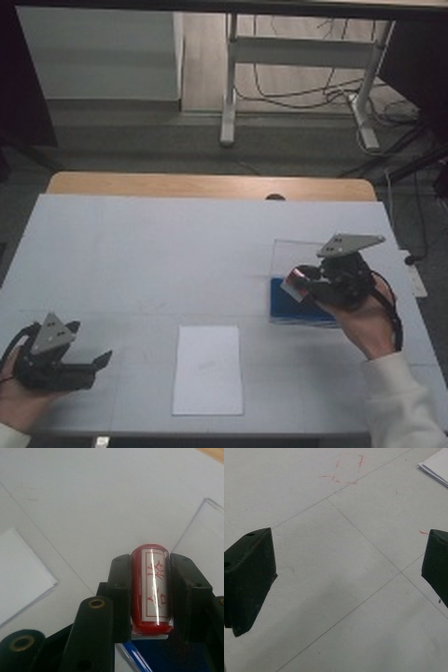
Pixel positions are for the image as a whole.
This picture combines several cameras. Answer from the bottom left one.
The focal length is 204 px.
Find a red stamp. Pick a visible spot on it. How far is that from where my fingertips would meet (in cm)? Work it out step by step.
Where the fingertips would meet: pixel (148, 571), depth ≈ 11.2 cm
Red stamp: pixel (149, 588), depth ≈ 8.6 cm
Ahead = object depth - fingertip depth = 8.6 - 11.2 = -2.6 cm
Right of the fingertips ≈ -0.1 cm
Down from the fingertips ≈ 0.6 cm
Total distance = √(ahead² + right² + down²) = √((-2.6)² + (-0.1)² + 0.6²) = 2.7 cm
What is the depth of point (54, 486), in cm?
30.6
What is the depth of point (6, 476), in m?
0.317
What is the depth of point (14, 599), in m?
0.211
